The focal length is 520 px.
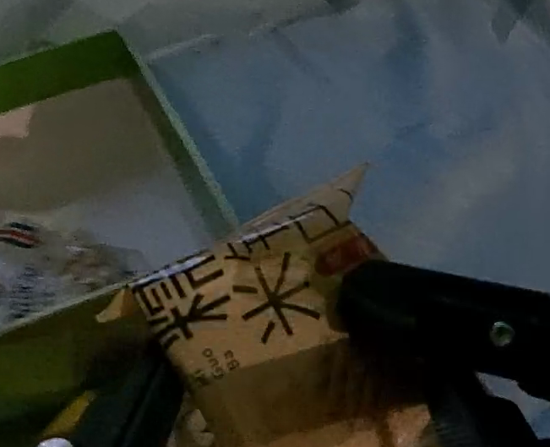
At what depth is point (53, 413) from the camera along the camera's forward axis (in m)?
0.190

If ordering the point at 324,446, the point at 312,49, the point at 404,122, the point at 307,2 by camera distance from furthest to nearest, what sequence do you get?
1. the point at 307,2
2. the point at 312,49
3. the point at 404,122
4. the point at 324,446

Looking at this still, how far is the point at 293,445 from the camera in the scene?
0.335 feet

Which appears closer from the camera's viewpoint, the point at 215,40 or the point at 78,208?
the point at 78,208

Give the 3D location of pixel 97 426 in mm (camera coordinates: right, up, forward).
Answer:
(-32, -36, 83)

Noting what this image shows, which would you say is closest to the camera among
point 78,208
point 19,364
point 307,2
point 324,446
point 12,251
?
point 324,446

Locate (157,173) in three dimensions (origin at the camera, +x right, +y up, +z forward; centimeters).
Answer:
(-6.8, 2.9, 29.2)

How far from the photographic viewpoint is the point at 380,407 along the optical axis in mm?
107

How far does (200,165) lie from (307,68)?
0.217 metres

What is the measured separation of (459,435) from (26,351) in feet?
0.463

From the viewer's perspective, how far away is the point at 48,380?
0.576 ft

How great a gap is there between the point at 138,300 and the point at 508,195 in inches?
10.19

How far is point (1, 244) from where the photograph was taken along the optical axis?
0.206m

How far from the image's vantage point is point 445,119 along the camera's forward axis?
0.346 meters

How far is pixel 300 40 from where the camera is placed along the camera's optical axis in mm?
417

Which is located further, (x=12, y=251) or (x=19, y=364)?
(x=12, y=251)

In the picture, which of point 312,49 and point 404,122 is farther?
point 312,49

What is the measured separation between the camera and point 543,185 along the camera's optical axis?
30.7 centimetres

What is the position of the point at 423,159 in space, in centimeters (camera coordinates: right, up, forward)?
(9.3, 4.1, 31.4)

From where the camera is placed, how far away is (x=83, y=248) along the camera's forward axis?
219 millimetres

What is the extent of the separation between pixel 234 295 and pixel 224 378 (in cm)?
1.7

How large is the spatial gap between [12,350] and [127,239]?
0.371 feet

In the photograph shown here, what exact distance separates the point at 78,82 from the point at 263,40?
17.4 centimetres
